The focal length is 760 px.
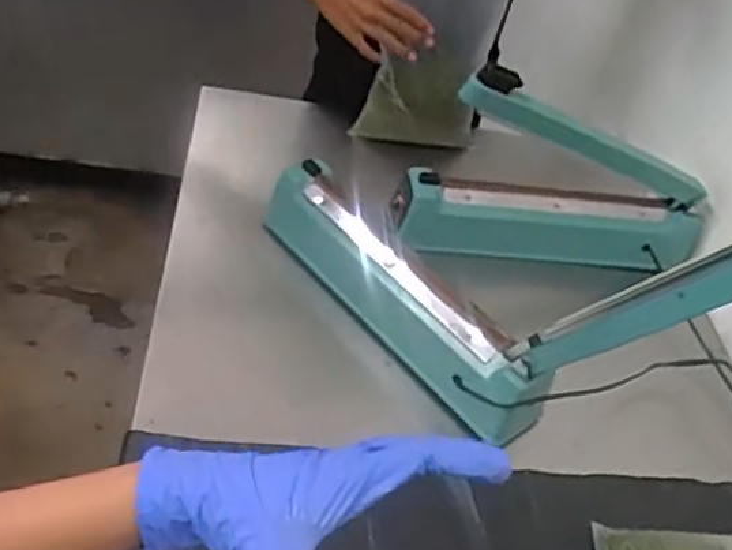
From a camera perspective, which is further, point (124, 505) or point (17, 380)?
point (17, 380)

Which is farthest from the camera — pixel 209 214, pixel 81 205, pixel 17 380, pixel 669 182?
pixel 81 205

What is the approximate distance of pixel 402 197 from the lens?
0.994m

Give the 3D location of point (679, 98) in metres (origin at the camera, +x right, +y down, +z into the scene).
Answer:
(0.431, -0.241, 1.090)

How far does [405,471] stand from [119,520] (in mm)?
146

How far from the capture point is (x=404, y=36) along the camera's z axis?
104.3 centimetres

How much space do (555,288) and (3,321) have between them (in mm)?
1333

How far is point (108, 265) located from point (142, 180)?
0.405m

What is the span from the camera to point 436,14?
3.729 feet

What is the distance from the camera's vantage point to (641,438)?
36.18 inches

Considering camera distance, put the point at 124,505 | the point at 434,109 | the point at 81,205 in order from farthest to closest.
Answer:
the point at 81,205
the point at 434,109
the point at 124,505

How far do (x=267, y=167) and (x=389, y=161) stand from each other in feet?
0.622

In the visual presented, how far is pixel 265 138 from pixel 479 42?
1.195 feet

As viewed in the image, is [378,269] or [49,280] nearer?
[378,269]

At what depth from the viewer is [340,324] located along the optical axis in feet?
5.035

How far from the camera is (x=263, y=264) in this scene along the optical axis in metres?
1.429

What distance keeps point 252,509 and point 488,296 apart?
29.06 inches

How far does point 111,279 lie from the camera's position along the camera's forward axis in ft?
6.458

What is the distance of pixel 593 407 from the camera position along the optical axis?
91.3 centimetres

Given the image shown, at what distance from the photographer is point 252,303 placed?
1553 millimetres

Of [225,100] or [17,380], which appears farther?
[17,380]

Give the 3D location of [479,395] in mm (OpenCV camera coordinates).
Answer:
(113, 120, 768)

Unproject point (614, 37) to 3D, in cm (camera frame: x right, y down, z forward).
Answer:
(46.6, -44.6, 148.8)
